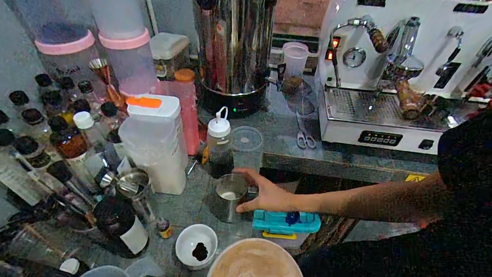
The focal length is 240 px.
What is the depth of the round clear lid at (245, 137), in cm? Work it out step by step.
Edge pixels: (232, 138), (263, 138)
Real span: about 11.4 cm
Apparent span = 263 - 232 = 31 px
Distance from the camera = focal length * real span / apparent span = 240 * 11.4 / 31 = 88.3 cm
